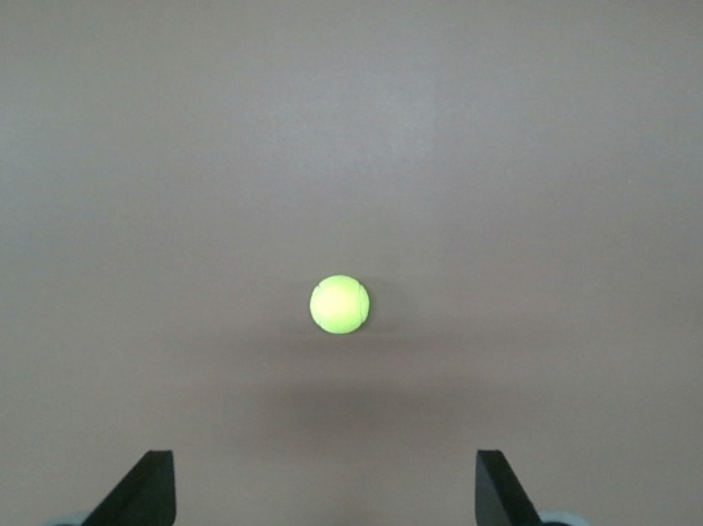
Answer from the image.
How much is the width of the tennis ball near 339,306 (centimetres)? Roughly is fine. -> 7 centimetres.
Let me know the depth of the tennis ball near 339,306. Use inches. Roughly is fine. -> 22 inches.
